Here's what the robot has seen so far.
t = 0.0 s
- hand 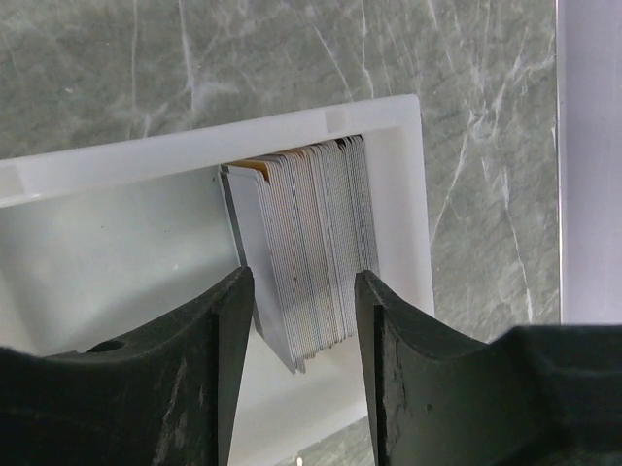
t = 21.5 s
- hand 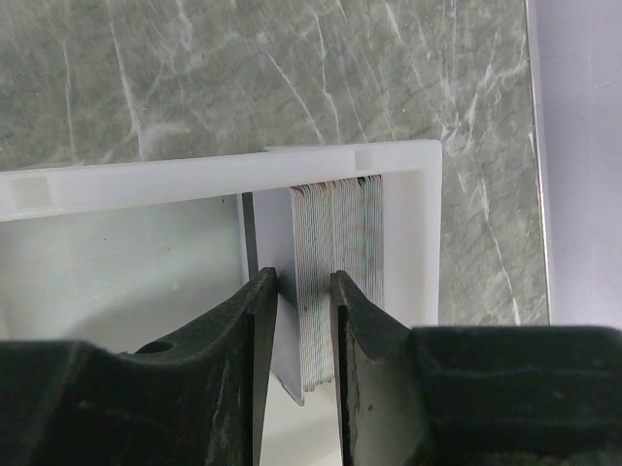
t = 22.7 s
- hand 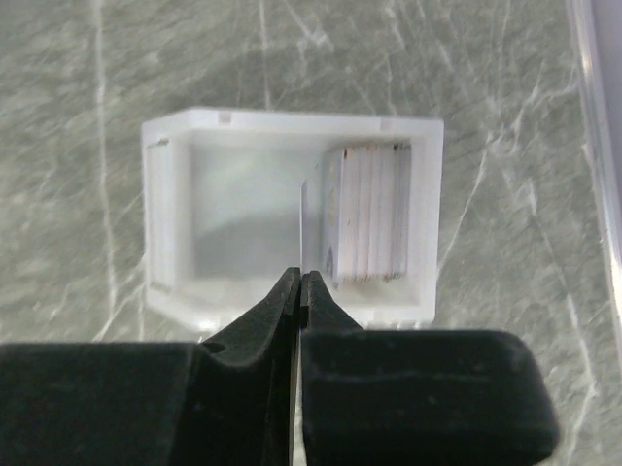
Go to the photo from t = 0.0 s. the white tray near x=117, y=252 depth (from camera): 17 cm
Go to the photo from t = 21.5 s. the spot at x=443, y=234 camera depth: 26 cm
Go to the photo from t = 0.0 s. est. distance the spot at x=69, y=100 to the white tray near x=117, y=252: 7 cm
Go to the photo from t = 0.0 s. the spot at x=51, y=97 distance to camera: 15 cm
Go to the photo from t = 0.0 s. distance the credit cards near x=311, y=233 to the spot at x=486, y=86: 18 cm
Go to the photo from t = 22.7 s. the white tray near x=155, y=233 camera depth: 24 cm
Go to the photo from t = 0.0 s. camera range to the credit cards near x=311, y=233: 15 cm
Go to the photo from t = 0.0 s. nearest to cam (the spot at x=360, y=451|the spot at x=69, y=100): The spot at x=69, y=100
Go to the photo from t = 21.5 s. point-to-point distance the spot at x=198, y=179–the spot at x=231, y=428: 9 cm
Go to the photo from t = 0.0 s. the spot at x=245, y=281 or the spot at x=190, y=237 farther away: The spot at x=190, y=237
